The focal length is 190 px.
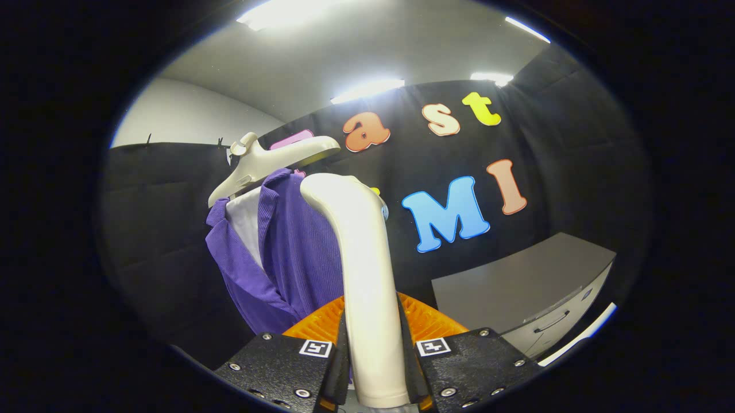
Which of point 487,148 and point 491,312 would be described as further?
point 487,148

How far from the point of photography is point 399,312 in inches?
3.94

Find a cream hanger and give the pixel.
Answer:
[264, 163]

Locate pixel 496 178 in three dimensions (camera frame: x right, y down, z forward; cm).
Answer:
(59.1, -19.4, 75.6)

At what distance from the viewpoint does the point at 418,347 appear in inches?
2.32

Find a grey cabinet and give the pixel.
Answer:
(528,287)

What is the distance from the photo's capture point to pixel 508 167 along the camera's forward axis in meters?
0.741

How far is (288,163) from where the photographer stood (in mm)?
310

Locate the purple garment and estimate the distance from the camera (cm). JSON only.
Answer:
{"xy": [298, 252], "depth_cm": 27.9}

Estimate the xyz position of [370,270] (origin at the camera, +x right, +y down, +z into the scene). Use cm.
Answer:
(-0.2, 3.8, 10.5)

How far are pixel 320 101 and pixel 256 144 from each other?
2.989m

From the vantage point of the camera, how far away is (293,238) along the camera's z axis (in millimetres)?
279

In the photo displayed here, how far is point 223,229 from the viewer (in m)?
0.291

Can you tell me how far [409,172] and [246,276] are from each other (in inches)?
30.38

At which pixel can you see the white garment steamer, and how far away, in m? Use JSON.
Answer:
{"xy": [362, 269], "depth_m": 0.106}

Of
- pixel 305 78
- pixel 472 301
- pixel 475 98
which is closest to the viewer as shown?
pixel 472 301

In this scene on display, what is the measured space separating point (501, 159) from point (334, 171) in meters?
0.842

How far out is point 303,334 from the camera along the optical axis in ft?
0.245

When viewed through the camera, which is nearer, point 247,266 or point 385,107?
point 247,266

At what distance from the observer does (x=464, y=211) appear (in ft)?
2.573

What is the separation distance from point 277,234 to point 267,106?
305.5 cm
